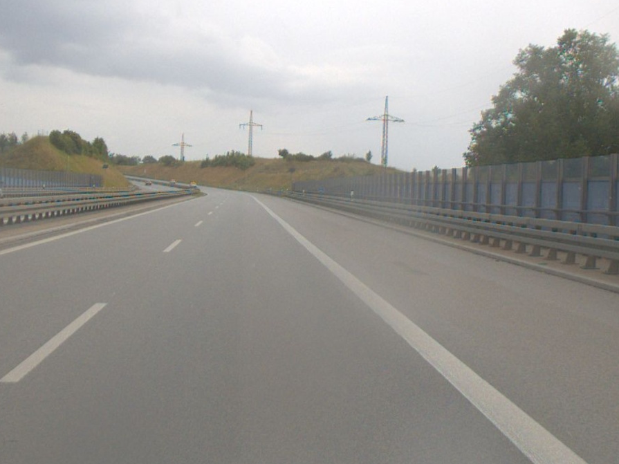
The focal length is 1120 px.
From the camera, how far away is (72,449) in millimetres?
6438

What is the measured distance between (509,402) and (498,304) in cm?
710

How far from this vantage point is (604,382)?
9.14 m

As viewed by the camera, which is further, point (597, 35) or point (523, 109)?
point (597, 35)

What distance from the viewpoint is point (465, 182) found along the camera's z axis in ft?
130

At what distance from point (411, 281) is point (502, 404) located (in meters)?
10.7

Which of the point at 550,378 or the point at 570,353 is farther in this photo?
the point at 570,353

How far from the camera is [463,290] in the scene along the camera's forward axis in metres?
17.2

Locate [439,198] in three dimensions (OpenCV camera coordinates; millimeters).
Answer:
(5322, -1313, 45823)

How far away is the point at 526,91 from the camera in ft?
156

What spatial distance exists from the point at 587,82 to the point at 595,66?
32.9 inches

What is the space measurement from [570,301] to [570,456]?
9.35 m

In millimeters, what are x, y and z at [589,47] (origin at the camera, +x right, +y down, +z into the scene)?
(11756, -7390, 46960)

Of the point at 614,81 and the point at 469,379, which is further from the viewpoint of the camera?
the point at 614,81

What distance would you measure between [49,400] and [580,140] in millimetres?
35753

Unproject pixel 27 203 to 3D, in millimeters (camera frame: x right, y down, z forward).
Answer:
(-9591, -911, 37692)

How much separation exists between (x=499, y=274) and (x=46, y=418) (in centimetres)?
1405

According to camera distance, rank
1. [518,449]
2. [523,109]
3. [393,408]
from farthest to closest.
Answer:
[523,109] > [393,408] > [518,449]

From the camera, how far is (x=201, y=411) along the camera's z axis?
7.63 m

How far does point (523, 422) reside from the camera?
7.55 metres

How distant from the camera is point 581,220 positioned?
25978 mm

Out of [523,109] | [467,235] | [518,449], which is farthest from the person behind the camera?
[523,109]

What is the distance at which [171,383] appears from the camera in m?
8.74
